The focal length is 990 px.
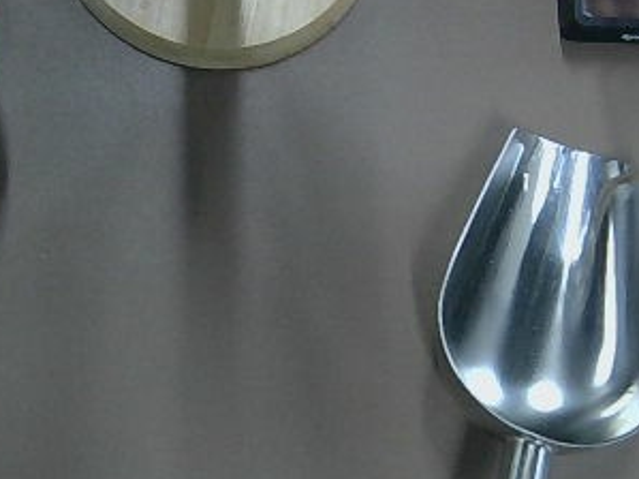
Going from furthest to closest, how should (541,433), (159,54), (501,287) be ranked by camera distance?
1. (159,54)
2. (501,287)
3. (541,433)

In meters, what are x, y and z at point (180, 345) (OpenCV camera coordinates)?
(-0.059, 0.045, 0.415)

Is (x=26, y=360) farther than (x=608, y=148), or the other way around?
(x=608, y=148)

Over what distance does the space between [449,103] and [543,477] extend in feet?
0.579

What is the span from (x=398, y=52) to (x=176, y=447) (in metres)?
0.206

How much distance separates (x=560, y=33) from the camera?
478 millimetres

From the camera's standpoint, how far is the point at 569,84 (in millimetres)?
472

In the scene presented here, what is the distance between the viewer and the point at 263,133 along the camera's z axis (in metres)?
0.446

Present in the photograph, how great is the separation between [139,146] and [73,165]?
0.100ft

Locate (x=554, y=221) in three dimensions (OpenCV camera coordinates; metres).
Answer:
(0.101, -0.007, 0.435)

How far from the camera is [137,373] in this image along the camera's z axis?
410 mm

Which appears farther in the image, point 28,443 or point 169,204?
point 169,204

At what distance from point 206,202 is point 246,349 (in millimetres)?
68

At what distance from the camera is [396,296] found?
1.423ft

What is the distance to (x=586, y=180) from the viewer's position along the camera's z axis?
1.470 feet

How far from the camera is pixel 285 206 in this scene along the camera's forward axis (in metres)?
0.438

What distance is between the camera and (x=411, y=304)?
434 mm

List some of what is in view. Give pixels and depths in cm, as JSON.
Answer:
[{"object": "metal scoop", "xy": [556, 319], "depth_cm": 41.7}]
